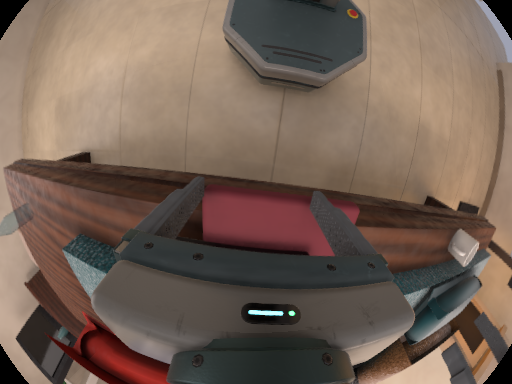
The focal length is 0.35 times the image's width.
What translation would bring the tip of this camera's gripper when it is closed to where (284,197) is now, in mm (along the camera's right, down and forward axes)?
(33, 5, 16)

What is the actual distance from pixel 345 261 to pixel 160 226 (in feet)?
0.353

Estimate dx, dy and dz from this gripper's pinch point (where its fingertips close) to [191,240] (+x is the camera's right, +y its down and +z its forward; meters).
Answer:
(-0.092, 0.065, 0.022)

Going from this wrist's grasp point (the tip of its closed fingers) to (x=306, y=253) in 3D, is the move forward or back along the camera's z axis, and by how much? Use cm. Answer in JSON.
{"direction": "forward", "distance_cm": 2.7}

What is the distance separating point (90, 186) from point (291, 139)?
31.45 inches

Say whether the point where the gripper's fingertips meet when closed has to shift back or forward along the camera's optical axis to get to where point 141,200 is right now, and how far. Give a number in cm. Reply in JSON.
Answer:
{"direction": "forward", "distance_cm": 4.5}

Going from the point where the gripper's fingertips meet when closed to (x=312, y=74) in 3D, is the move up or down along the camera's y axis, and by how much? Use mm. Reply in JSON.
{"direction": "up", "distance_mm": 396}

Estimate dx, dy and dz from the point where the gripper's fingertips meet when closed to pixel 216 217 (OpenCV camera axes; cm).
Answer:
(-5.4, 3.1, 1.8)

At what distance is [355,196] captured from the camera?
383 mm

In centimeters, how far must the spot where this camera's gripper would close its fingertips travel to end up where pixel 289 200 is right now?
4.2

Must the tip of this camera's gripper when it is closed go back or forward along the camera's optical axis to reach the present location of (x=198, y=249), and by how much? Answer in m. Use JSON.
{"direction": "back", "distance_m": 0.135}

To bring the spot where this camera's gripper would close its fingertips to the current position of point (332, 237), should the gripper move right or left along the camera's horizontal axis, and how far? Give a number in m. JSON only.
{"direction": "right", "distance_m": 0.063}

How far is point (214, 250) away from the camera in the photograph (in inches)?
2.92

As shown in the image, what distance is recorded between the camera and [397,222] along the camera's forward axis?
293mm

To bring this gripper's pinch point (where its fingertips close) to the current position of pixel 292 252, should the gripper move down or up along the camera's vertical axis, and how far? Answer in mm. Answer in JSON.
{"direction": "down", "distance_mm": 82}

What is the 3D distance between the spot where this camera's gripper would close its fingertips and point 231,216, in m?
0.049

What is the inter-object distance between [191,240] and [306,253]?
161mm

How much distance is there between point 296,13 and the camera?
39.8cm

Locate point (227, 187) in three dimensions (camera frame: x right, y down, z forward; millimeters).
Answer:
(-37, -6, 231)

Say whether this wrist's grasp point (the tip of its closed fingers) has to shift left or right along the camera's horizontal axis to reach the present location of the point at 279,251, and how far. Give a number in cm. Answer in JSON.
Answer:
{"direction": "right", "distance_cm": 2.9}
